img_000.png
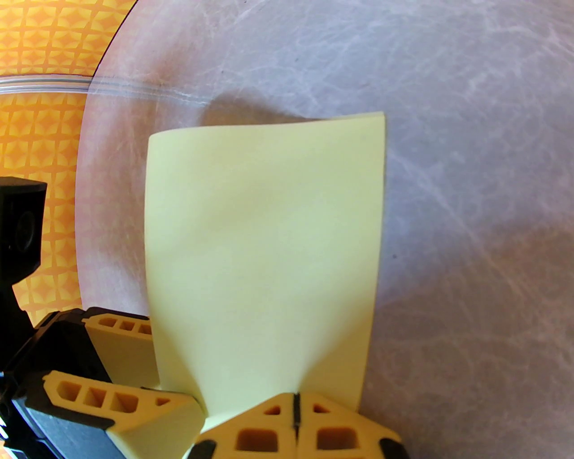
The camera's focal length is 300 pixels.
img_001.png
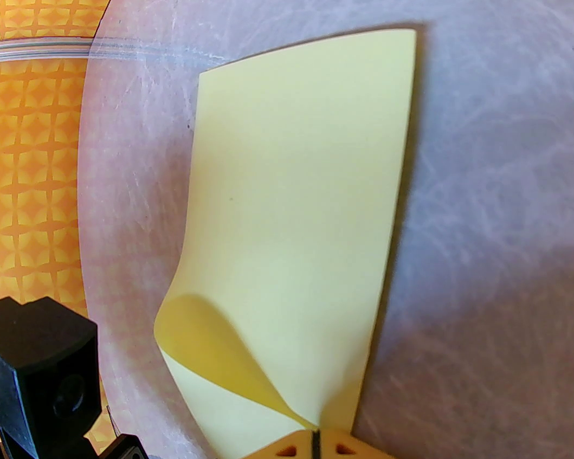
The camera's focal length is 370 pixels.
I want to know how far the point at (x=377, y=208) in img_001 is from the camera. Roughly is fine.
71 mm
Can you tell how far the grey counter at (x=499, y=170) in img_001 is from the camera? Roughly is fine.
52 mm
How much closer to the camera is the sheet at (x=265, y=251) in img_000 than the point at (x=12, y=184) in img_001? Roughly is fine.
419 mm
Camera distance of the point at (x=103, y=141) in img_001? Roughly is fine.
316 mm
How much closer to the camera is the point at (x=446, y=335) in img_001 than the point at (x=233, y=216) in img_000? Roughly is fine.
32 mm
